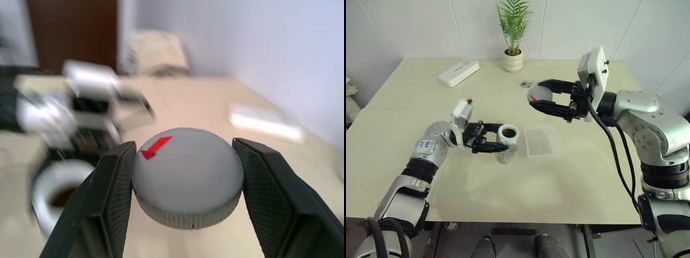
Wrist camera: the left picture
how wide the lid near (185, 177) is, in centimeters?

4.4

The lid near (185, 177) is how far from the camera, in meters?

0.085

